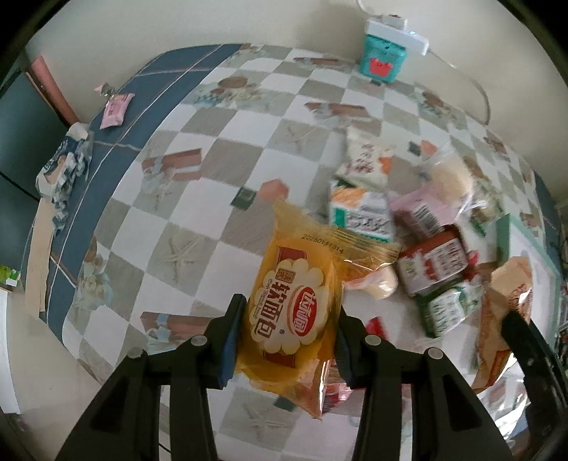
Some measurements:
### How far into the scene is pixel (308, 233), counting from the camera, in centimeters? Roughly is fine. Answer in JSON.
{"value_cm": 11}

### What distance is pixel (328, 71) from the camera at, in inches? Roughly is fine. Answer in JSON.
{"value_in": 12}

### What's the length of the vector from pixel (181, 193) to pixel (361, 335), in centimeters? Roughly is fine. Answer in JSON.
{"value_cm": 23}

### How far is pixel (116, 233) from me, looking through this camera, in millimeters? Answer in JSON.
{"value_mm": 209}

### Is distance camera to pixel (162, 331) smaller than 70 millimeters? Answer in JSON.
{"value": false}

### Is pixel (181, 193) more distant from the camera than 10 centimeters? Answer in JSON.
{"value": true}

